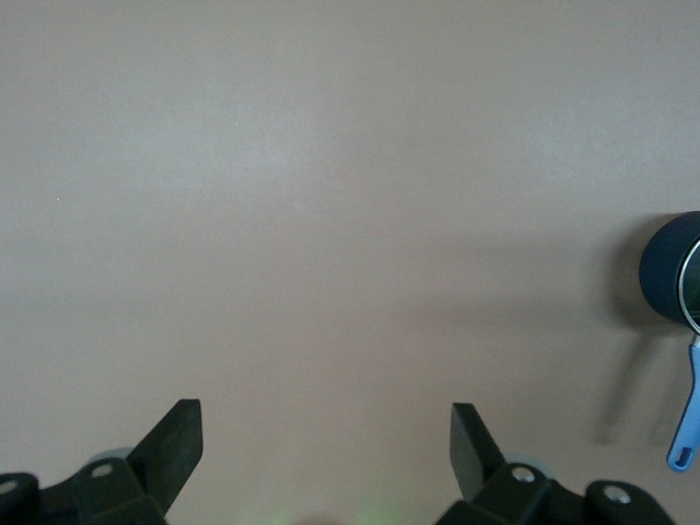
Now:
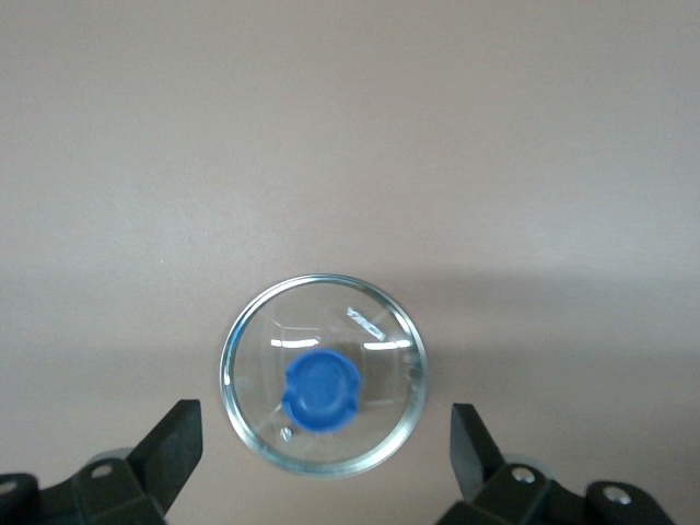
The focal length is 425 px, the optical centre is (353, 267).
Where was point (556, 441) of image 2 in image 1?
[480, 239]
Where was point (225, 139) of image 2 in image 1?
[272, 42]
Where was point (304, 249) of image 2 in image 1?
[323, 115]
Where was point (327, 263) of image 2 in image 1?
[338, 124]
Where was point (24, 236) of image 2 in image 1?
[152, 109]
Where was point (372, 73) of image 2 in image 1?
out of view
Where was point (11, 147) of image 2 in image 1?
[141, 50]
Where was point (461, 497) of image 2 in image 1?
on the gripper
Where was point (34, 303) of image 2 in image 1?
[161, 151]
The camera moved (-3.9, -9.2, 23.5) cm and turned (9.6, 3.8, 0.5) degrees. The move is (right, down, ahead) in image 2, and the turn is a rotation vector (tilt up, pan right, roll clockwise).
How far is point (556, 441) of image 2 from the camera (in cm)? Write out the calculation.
Same point in image 1: (480, 239)
Lens distortion: small
Without the rotation = (480, 239) rotated by (-9.6, -3.8, -0.5) degrees = (450, 309)
Disparity in y = 309 − 441 = -132 px
Pixels from centre = 309 − 267 = 42 px
Depth = (focal length × move down − pixels from centre × move ahead) / disparity = (425 × (-9.2) − 42 × 23.5) / (-132) = (-3910 − 987) / (-132) = -4897 / (-132) = 37.1 cm
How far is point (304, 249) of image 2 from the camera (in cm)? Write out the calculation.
Same point in image 1: (323, 115)
Lens distortion: small
Without the rotation = (323, 115) rotated by (-9.6, -3.8, -0.5) degrees = (295, 191)
Disparity in y = 191 − 249 = -58 px
Pixels from centre = 191 − 267 = -76 px
Depth = (focal length × move down − pixels from centre × move ahead) / disparity = (425 × (-9.2) − (-76) × 23.5) / (-58) = (-3910 − (-1786)) / (-58) = -2124 / (-58) = 36.6 cm
